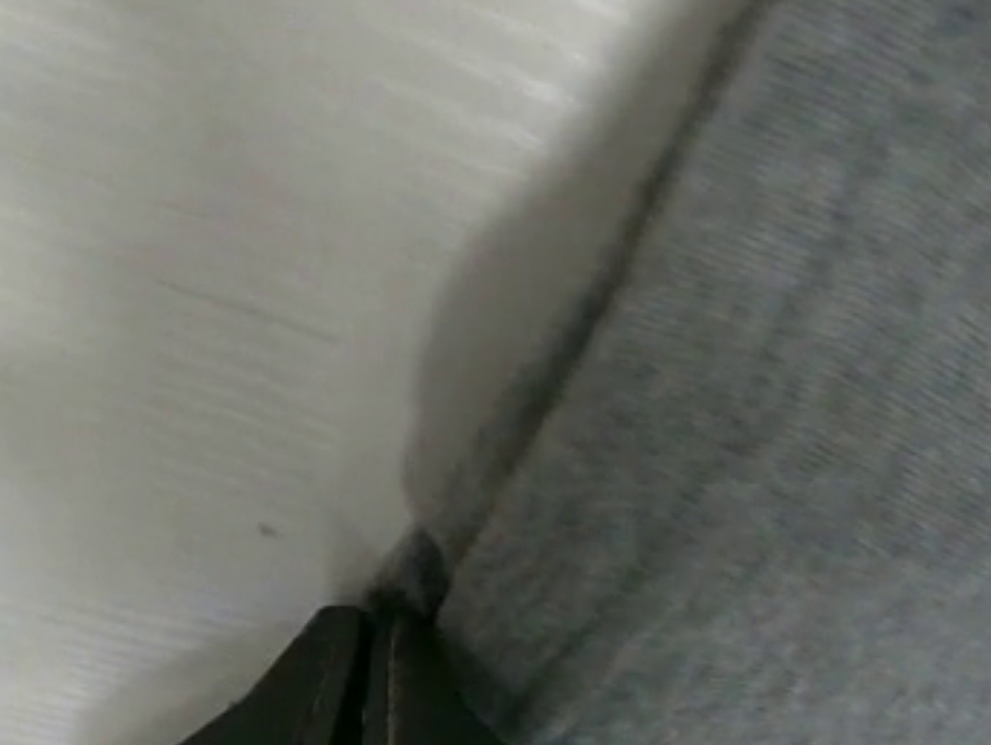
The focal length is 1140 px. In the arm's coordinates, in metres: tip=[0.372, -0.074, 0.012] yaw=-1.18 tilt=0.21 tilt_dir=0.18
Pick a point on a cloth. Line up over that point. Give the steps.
Cloth: at (925, 485)
Spot straight below the gripper: (371, 627)
Error right in the picture ≈ 0.062 m
Error up in the picture ≈ 0.030 m
Picture right, in the arm's axes = (cos(yaw), sin(yaw)) = (cos(-1.18), sin(-1.18)) = (0.381, -0.925)
Picture up, in the arm's axes = (-sin(yaw), cos(yaw)) = (0.925, 0.381)
Move = error right × picture right + error up × picture up = 0.062 × (0.381, -0.925) + 0.030 × (0.925, 0.381) = (0.051, -0.046) m
Target = tip + move = (0.372, -0.074) + (0.051, -0.046) = (0.423, -0.120) m
Distance to move = √(0.051² + (-0.046)²) = 0.069 m
Lined up before the move (within 0.02 m)? 0.069 ≥ 0.02, so no
